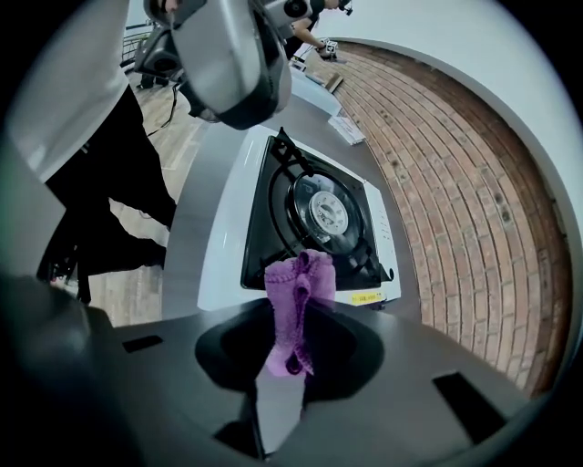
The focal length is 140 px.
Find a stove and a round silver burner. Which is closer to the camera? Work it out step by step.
Stove: pixel (223, 238), depth ≈ 11.5 cm
Round silver burner: pixel (328, 211), depth ≈ 19.7 cm
Depths: 11.5 < 19.7
Answer: stove
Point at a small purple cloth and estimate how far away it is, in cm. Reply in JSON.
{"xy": [297, 290], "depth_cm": 9.6}
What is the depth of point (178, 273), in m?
0.15
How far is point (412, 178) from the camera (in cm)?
52.0
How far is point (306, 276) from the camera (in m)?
0.10
